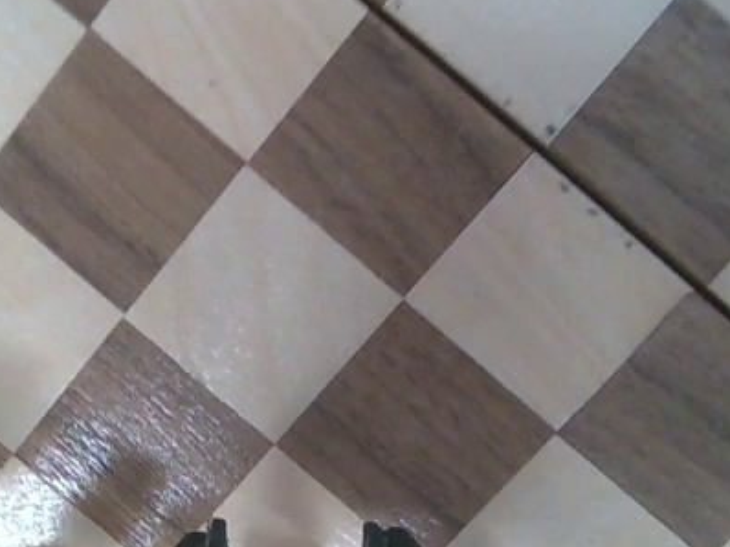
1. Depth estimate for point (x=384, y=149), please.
106 millimeters.
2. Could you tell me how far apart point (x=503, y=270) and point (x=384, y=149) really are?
25 millimeters.
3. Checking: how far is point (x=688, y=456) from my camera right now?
111 millimeters.
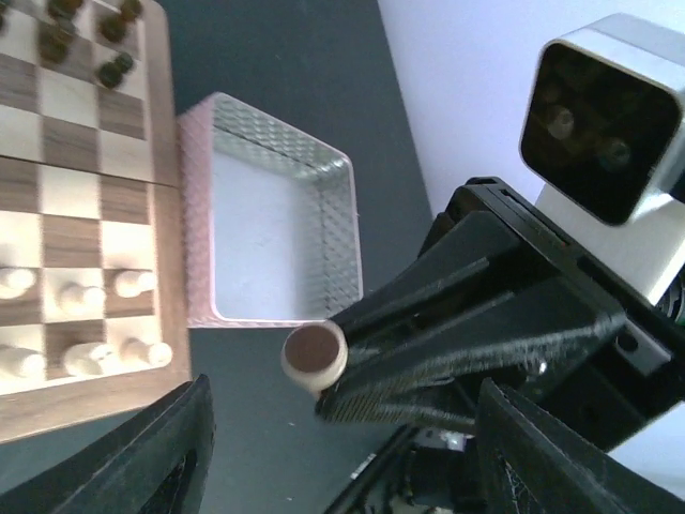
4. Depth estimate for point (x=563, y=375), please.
128 millimeters.
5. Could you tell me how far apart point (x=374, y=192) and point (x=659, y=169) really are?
466 millimeters.
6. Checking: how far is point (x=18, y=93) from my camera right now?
226 millimeters.
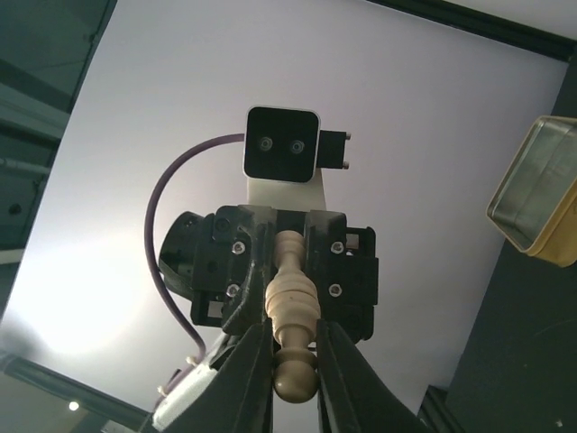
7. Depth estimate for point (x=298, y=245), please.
124 millimeters.
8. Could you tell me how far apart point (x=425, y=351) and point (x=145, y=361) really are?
605 millimeters.
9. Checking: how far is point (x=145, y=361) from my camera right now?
783 millimeters.
